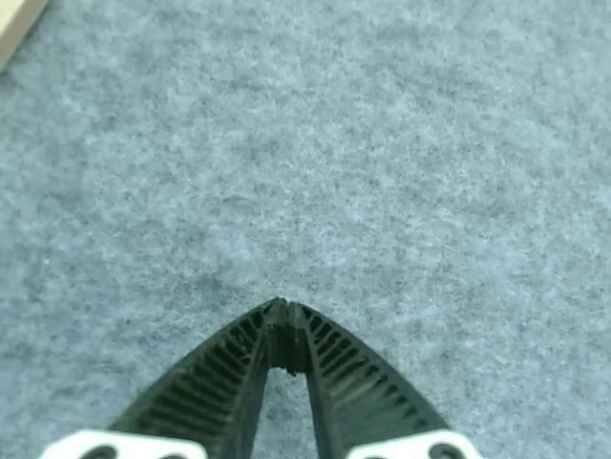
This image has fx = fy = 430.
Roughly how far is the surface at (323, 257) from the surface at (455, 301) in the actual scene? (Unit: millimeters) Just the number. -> 48
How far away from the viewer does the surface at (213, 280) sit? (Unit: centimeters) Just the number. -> 13.1
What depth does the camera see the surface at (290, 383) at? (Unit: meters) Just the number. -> 0.130
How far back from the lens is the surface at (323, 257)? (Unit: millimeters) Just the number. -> 139
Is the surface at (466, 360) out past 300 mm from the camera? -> no
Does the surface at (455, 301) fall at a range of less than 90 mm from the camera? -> no
